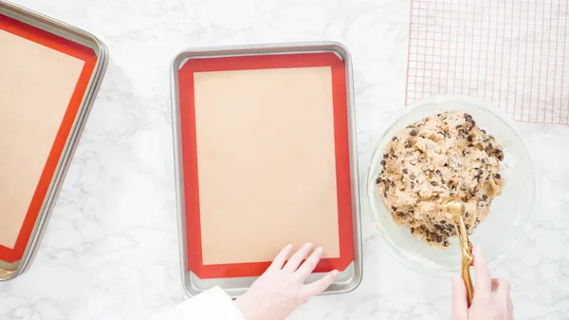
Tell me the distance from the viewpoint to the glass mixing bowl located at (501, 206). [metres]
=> The camera is 1.23 m from the glass mixing bowl located at (501, 206).
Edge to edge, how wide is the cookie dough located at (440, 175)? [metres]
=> I'd say 0.19 m.
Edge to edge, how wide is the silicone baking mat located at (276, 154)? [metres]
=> I'd put it at 0.30 m.
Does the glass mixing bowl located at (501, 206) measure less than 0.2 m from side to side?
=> Nope.
